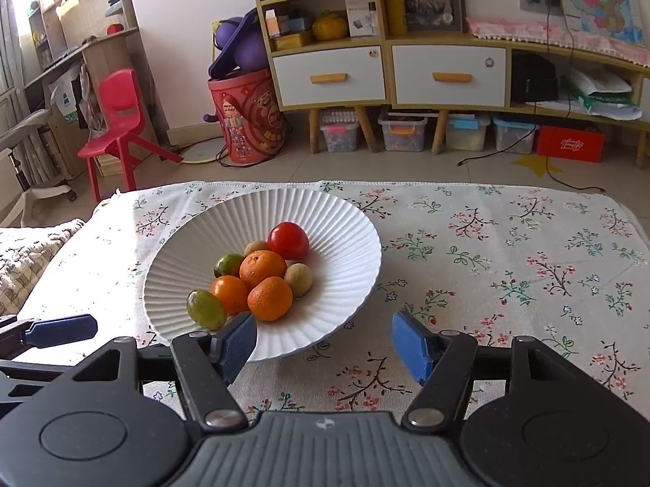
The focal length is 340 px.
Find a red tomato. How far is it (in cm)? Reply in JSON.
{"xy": [286, 239], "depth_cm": 30.6}
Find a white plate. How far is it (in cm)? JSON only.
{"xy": [343, 260], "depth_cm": 29.5}
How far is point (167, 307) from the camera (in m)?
0.265
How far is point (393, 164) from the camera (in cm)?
113.5
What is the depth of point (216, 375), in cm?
7.2
